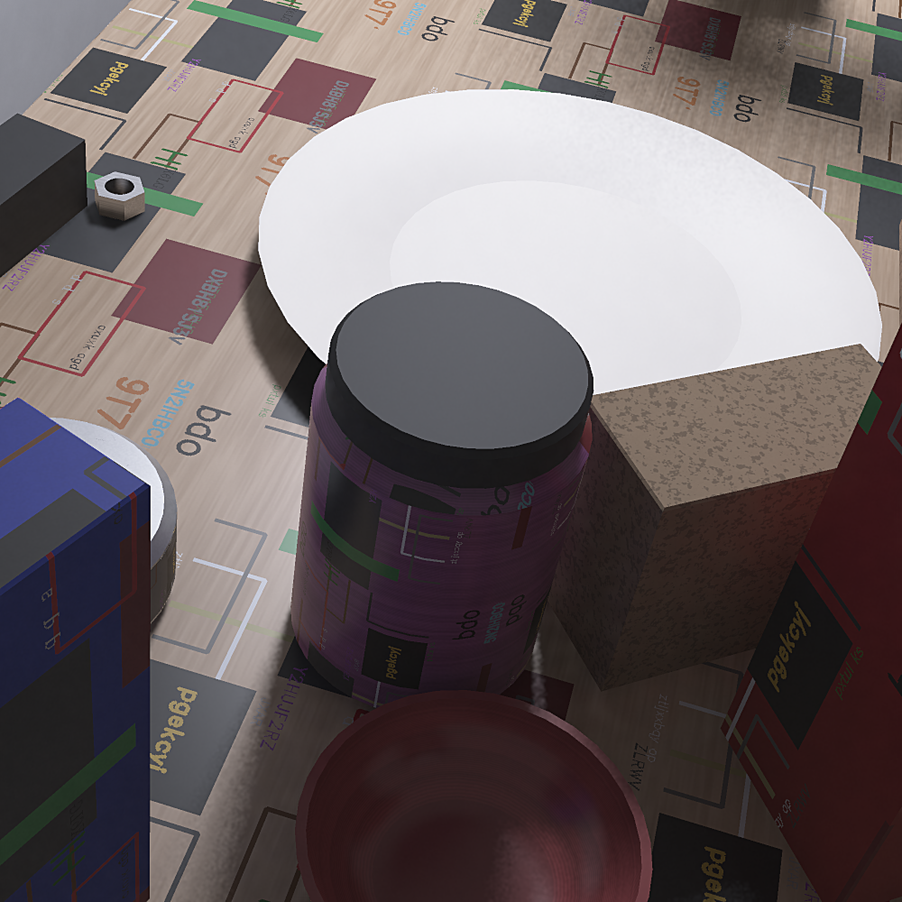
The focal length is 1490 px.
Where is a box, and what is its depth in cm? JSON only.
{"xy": [700, 509], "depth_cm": 43.5}
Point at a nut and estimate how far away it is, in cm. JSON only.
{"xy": [119, 196], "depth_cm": 62.9}
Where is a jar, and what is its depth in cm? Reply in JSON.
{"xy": [437, 490], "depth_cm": 40.1}
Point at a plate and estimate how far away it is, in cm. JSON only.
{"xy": [566, 232], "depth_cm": 66.8}
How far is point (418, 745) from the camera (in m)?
0.446
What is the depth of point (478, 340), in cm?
42.4
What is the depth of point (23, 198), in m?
0.590
